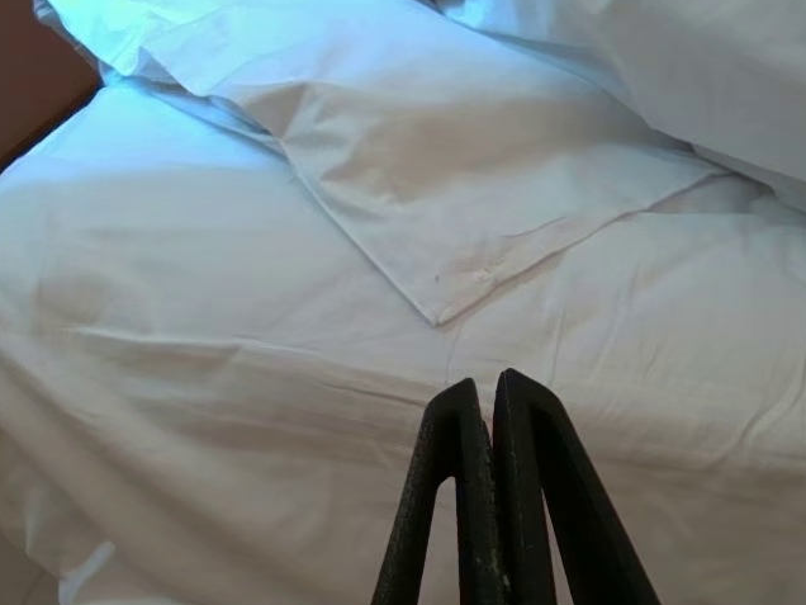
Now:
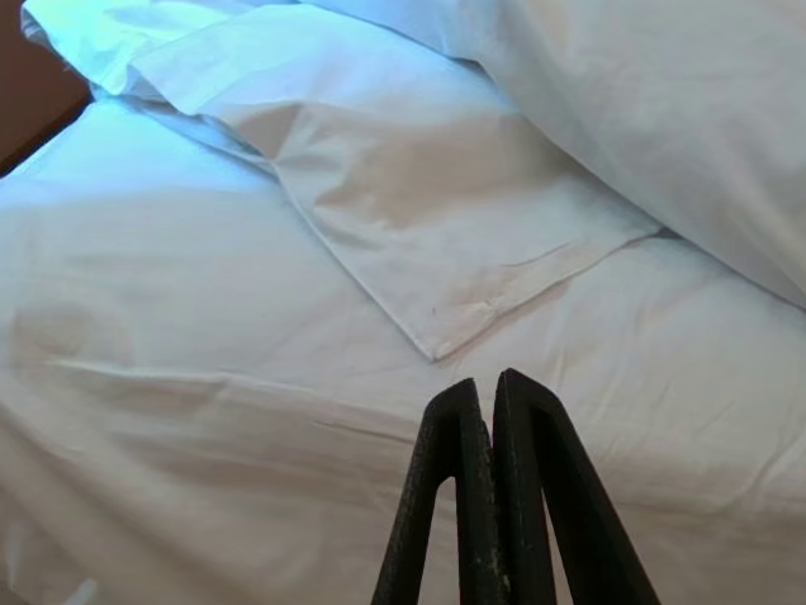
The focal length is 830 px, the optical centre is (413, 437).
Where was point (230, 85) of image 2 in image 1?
[237, 68]
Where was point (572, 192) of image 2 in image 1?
[567, 167]
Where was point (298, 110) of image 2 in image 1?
[304, 91]
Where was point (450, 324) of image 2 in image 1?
[452, 290]
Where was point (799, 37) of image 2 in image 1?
[783, 15]
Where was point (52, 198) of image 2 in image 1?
[69, 175]
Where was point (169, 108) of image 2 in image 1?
[179, 90]
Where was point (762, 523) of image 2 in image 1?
[748, 477]
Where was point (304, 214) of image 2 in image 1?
[311, 189]
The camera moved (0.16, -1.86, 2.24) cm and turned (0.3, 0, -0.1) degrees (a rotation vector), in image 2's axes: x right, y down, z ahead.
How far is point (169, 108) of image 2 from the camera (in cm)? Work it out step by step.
In image 1: (179, 90)
Lens distortion: small
Without the rotation = (179, 90) rotated by (-0.3, 0, 0.1) degrees = (180, 95)
Parallax in y = 95 - 108 = -13 px
Pixels from centre = 95 - 437 = -342 px
Depth = (focal length * move down - pixels from centre * move ahead) / parallax = (830 * (-1.86) - (-342) * 2.24) / (-13) = (-1543.8 - (-766.08)) / (-13) = -777.72 / (-13) = 59.8 cm
